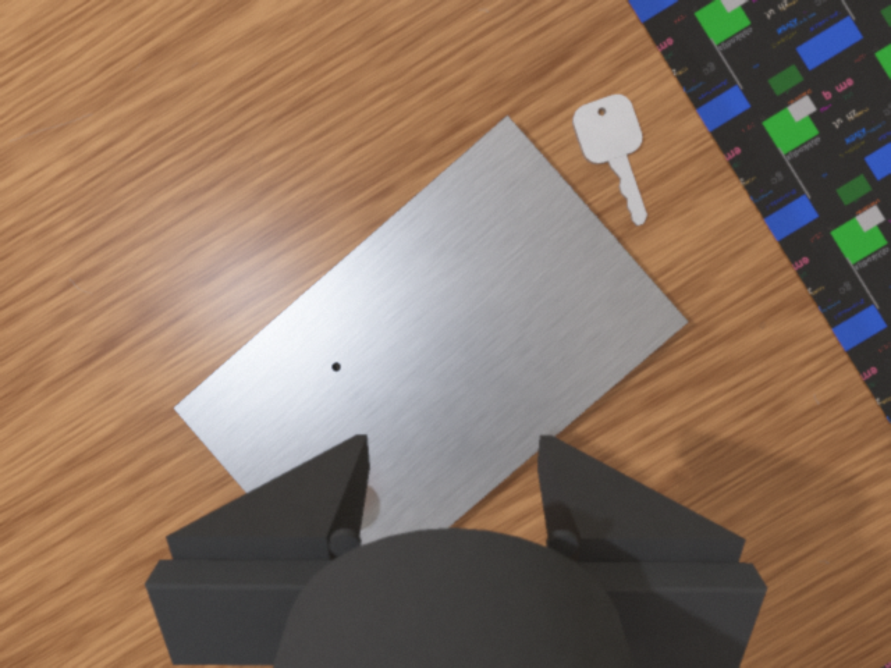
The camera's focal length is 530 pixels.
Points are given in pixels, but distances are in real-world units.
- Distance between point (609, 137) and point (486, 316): 4.0in
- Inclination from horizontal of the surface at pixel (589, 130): 0°
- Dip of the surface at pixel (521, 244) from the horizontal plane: 0°
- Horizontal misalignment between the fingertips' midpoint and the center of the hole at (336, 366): 2.2in
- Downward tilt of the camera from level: 89°
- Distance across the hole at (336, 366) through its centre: 0.2in
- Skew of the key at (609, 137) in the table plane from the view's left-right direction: 71°
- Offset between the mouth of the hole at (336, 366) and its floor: 0.3in
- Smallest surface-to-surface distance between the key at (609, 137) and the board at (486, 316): 0.6in
